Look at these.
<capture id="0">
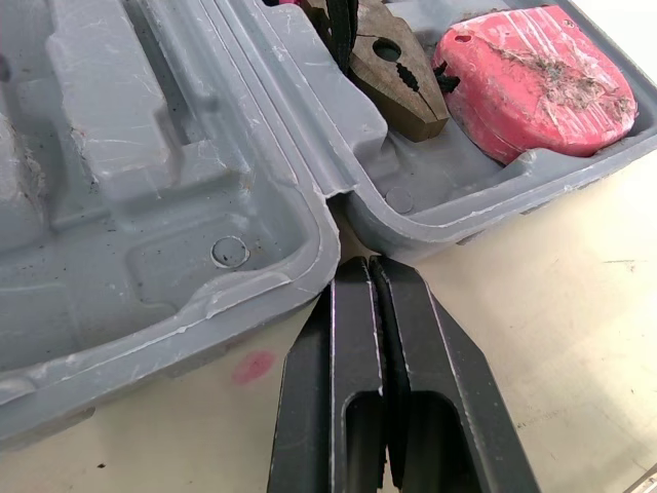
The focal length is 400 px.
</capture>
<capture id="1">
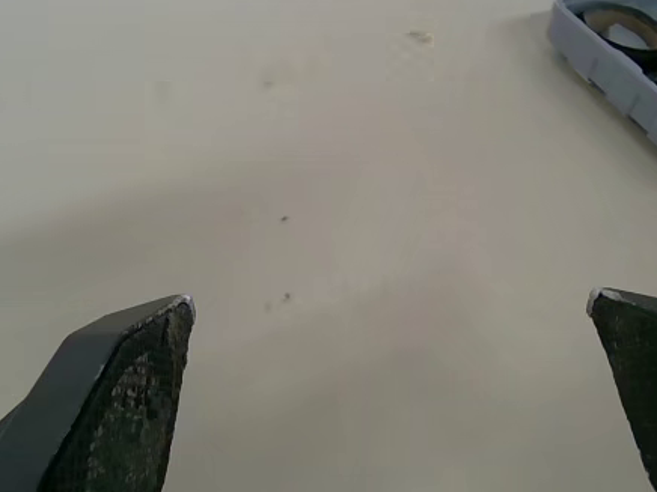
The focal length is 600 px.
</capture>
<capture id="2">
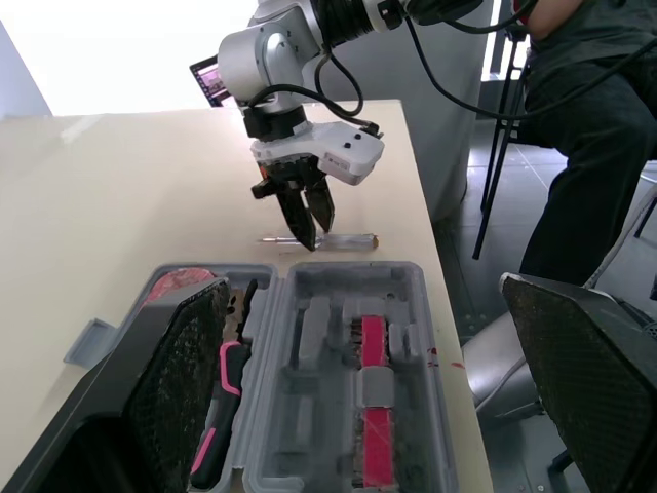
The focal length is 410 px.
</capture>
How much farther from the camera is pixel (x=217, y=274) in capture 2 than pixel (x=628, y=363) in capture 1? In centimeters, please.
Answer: 27.0 centimeters.
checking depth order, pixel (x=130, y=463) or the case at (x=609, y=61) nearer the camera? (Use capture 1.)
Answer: Pixel (x=130, y=463).
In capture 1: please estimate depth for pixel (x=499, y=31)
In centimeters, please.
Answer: 25.3 centimeters.
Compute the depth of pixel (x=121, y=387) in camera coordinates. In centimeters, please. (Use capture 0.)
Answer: 6.3 centimeters.
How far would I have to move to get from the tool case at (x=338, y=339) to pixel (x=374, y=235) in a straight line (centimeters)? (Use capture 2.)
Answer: 13.4 centimeters.
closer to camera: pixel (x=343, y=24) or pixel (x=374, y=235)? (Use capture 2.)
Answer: Pixel (x=343, y=24).
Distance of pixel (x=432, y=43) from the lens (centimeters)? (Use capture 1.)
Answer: 24.3 centimeters.
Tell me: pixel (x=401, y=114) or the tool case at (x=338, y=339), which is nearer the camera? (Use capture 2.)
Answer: The tool case at (x=338, y=339).
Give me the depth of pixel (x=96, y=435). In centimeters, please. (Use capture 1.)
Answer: 6.5 centimeters.
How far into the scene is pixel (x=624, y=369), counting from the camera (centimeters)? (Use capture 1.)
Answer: 9.2 centimeters.
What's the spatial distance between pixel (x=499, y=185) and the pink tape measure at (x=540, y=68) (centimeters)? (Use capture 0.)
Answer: 4.5 centimeters.
